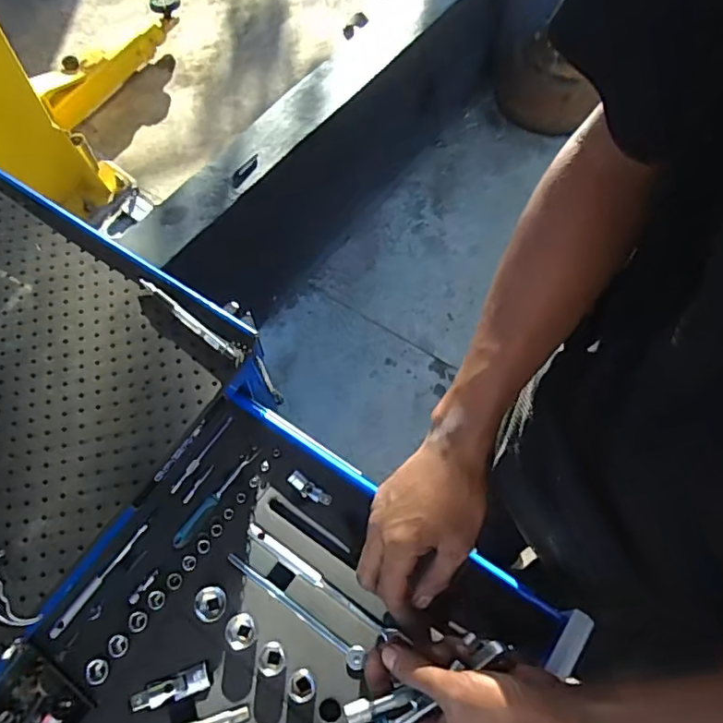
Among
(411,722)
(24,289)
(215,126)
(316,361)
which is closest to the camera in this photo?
(411,722)

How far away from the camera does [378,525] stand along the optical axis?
0.555m

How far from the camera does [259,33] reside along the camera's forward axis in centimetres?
213.2

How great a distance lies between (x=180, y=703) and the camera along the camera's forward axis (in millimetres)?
469

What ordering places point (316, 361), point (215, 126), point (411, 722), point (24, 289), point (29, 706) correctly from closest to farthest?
point (411, 722)
point (29, 706)
point (24, 289)
point (316, 361)
point (215, 126)

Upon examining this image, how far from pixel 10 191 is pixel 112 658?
52.4cm

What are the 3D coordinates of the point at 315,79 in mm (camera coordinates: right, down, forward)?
(-116, -683, 1389)

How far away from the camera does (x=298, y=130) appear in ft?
4.549

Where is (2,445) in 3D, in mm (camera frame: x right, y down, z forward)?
(-333, 78, 489)

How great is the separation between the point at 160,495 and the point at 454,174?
1.564 meters

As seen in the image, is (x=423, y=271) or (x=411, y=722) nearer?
(x=411, y=722)

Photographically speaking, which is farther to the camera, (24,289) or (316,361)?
(316,361)

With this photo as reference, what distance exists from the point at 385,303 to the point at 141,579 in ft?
4.222

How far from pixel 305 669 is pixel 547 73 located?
1988mm

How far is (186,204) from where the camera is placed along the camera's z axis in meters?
1.289

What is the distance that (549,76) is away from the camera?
1926 millimetres

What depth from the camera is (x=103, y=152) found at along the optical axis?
2038 mm

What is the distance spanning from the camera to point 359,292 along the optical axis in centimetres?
171.8

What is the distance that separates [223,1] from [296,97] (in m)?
0.944

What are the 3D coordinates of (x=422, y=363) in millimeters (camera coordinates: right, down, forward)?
(171, 8, 1628)

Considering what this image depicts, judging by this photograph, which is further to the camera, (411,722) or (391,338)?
(391,338)

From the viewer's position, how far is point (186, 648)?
19.10 inches

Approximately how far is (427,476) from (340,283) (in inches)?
47.73
